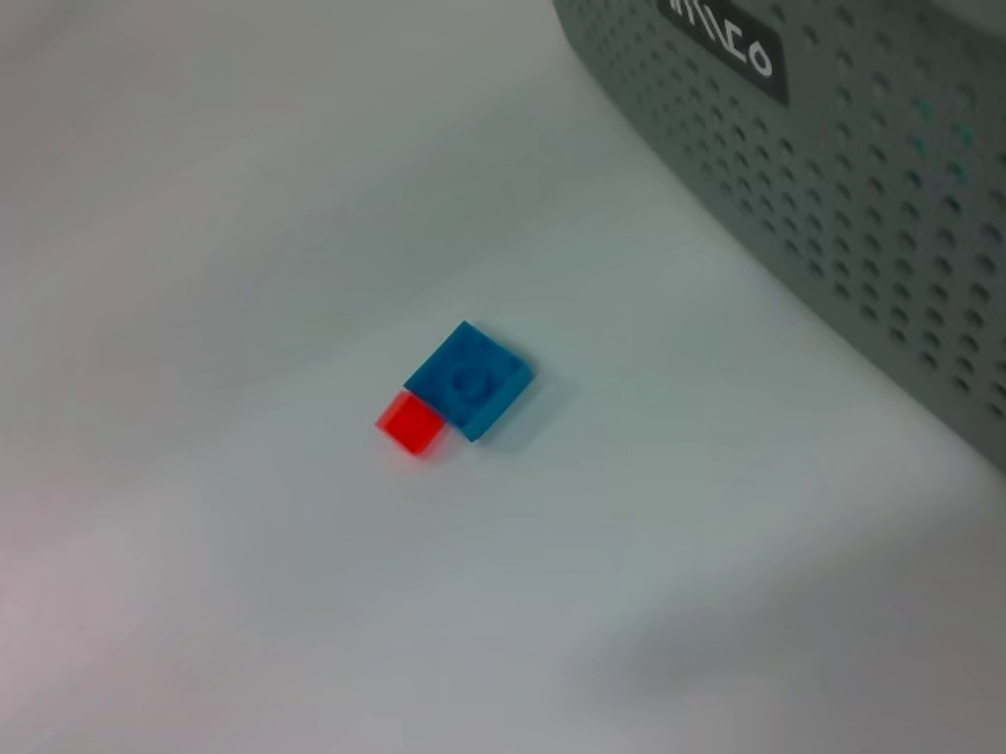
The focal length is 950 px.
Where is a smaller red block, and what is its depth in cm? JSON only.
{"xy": [412, 421], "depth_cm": 32.4}
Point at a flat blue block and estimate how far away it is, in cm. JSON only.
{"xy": [469, 379], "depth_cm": 32.6}
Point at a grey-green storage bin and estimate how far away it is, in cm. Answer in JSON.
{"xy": [881, 206], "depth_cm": 21.9}
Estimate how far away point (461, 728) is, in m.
0.279
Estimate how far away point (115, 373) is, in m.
0.394
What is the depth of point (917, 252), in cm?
21.8
